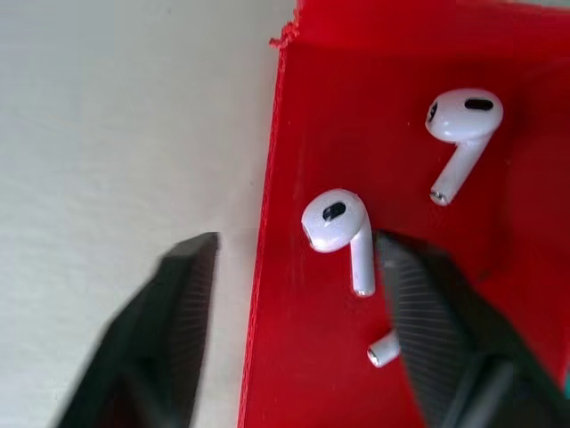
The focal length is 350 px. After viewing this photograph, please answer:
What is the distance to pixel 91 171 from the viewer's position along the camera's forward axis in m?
0.113

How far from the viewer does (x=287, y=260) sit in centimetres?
11.3

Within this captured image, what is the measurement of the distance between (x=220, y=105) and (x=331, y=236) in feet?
0.175

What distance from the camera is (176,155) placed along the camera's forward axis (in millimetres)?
113

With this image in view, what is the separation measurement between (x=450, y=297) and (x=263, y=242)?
0.199 ft

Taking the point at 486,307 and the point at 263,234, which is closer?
the point at 486,307

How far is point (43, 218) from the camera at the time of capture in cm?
11.5

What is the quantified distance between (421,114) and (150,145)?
3.39 inches

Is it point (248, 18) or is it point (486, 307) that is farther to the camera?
point (248, 18)

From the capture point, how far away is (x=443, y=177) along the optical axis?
10.9cm

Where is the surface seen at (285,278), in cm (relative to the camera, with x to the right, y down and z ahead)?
(0.2, 2.1, 11.3)

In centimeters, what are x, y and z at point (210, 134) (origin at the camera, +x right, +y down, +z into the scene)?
(-2.2, -2.5, 11.1)

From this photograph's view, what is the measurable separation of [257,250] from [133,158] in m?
0.050

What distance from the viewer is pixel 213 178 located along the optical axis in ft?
0.370

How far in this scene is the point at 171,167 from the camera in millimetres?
113

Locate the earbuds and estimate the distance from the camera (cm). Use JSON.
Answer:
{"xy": [338, 223], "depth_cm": 9.7}

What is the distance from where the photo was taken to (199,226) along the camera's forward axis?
0.114 m

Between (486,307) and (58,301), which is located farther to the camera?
(58,301)

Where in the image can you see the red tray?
[308, 133]
